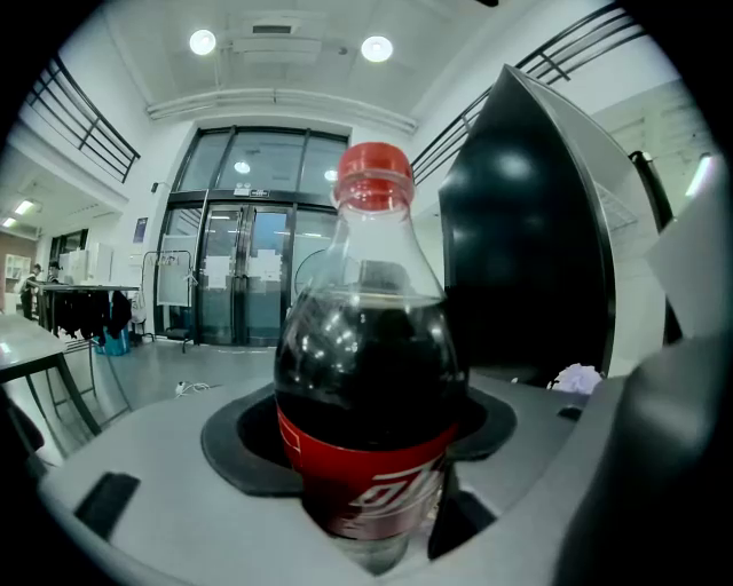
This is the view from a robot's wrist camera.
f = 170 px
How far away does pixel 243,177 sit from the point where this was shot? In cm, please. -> Approx. 250 cm
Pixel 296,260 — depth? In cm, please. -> Approx. 288 cm
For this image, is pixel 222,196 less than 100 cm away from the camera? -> No
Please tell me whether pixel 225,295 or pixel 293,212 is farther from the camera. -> Pixel 293,212
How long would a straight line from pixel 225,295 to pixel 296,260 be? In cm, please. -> Approx. 136 cm
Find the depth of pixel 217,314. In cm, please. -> Approx. 235 cm
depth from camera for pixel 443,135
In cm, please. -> Approx. 223 cm
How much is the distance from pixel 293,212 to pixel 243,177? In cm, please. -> Approx. 124 cm
